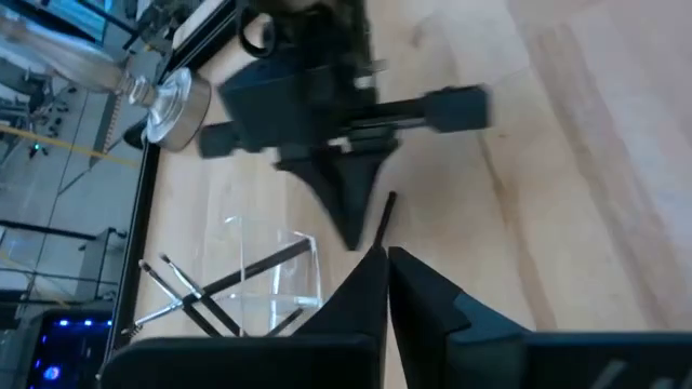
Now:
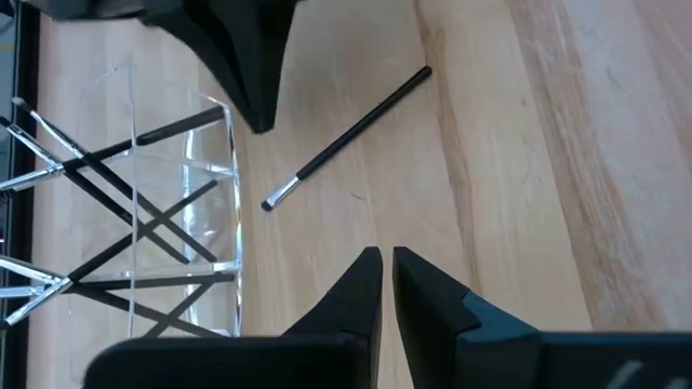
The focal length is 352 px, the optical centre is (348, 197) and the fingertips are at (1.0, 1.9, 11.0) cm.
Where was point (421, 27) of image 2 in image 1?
[494, 183]
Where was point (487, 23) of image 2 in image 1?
[558, 179]
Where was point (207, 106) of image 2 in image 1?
[294, 240]
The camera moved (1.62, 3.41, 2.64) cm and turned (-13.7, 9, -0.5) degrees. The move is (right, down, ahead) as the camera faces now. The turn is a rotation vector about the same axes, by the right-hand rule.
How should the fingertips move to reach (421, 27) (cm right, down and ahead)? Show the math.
Match in image 1: (494, 183)
Lens distortion: small
Without the rotation = (494, 183) rotated by (13.7, -9, 0.5) degrees = (437, 100)
Disparity in y = 100 − 27 = 73 px
Pixels from centre = 100 − 197 = -97 px
Depth = (focal length × move down − pixels from centre × move ahead) / disparity = (352 × 3.41 − (-97) × 2.64) / 73 = (1200.32 − (-256.08)) / 73 = 1456.4 / 73 = 20.0 cm
Right of the camera = (x − centre x) × depth / focal length = (421 − 348) × 20.0 / 352 = 4.1 cm
Down from the camera = (y − centre y) × depth / focal length = (27 − 197) × 20.0 / 352 = -9.7 cm
From the fingertips = (right, down, depth) − fingertips = (4.1, -9.7, 20.0) − (1.0, 1.9, 11.0) = (3.1, -11.6, 9.0) cm
Is that point where the fingertips would close? no
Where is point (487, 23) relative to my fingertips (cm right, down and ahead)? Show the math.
Match in image 1: (558, 179)
Lens distortion: small
Without the rotation = (558, 179) rotated by (13.7, -9, 0.5) degrees = (496, 98)
Disparity in y = 98 − 23 = 75 px
Pixels from centre = 98 − 197 = -99 px
Depth = (focal length × move down − pixels from centre × move ahead) / disparity = (352 × 3.41 − (-99) × 2.64) / 75 = (1200.32 − (-261.36)) / 75 = 1461.68 / 75 = 19.5 cm
Right of the camera ≈ 7.8 cm
Down from the camera ≈ -9.8 cm
From the fingertips = (right, down, depth) − fingertips = (7.8, -9.8, 19.5) − (1.0, 1.9, 11.0) = (6.8, -11.7, 8.5) cm
Is that point where the fingertips would close? no
